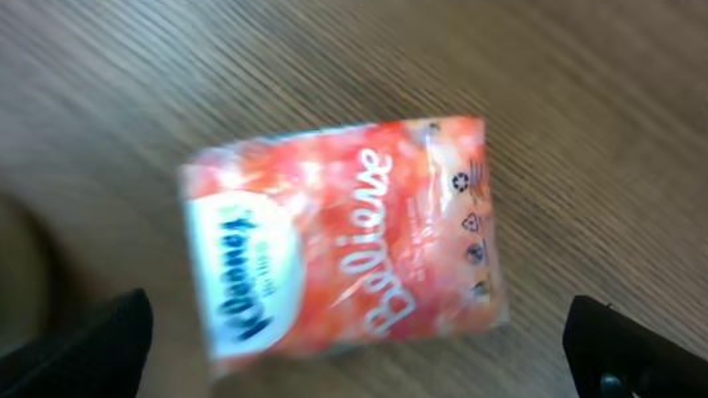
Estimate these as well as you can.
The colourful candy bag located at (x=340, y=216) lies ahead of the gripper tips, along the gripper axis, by 1.2 cm.
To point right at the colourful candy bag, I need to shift 0.4 cm to the left and 1.8 cm up.
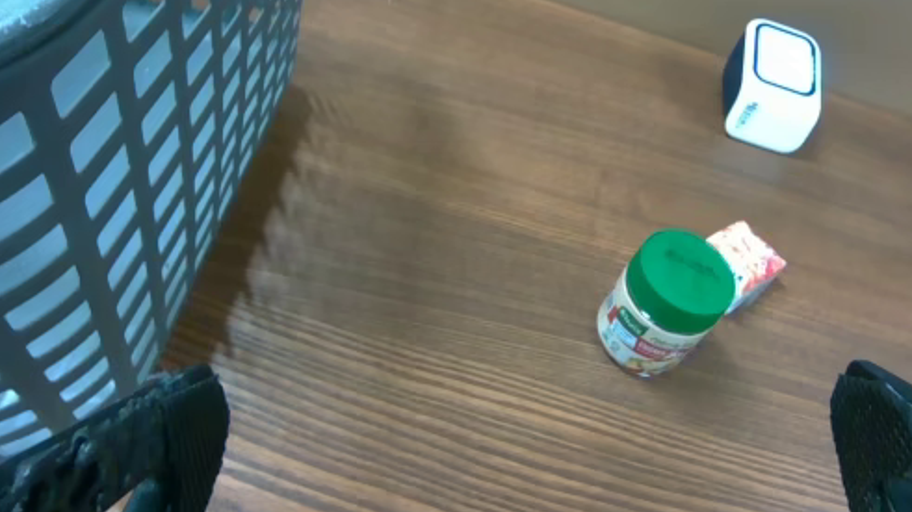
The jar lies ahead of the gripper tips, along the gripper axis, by 22.2 cm.
